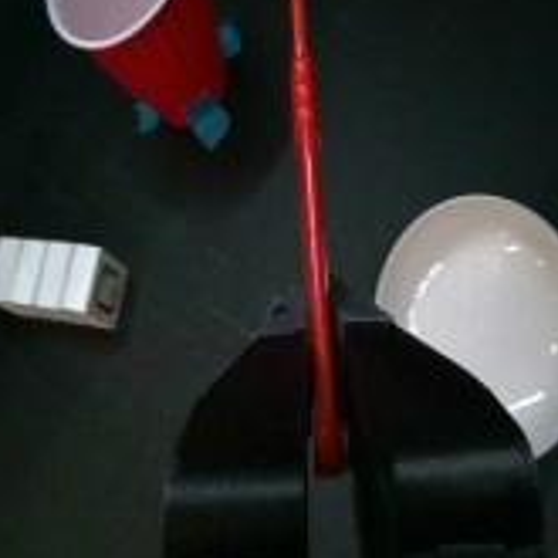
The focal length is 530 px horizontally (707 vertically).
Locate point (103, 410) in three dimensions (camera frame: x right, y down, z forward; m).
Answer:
(-0.123, 0.069, 0.379)

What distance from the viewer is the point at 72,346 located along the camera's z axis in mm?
401

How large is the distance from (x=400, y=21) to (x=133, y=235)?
0.234 m

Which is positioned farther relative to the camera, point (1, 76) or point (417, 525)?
point (1, 76)

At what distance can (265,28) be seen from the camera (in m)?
0.422

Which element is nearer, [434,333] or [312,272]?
[312,272]

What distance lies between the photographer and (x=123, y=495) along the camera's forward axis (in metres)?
0.357

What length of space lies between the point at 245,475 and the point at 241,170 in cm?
33.1

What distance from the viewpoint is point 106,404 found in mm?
380

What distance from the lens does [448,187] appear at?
34.0 centimetres

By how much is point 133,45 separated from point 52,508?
0.240 metres

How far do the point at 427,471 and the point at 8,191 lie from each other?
0.474 metres

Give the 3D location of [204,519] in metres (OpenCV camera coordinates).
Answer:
(-0.010, 0.024, 0.073)

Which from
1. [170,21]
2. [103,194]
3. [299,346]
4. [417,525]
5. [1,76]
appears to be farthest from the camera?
[1,76]

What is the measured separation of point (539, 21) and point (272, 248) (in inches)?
8.51

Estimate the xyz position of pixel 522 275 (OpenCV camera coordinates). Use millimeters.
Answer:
(144, -1, 309)

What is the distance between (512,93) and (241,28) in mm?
213

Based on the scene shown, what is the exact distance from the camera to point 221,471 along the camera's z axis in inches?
2.94

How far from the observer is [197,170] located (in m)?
0.406

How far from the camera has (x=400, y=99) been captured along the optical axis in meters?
0.368

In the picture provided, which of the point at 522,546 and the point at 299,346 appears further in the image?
the point at 299,346

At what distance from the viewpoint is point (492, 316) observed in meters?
0.310

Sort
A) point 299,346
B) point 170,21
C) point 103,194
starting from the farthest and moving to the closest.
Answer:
point 103,194
point 170,21
point 299,346
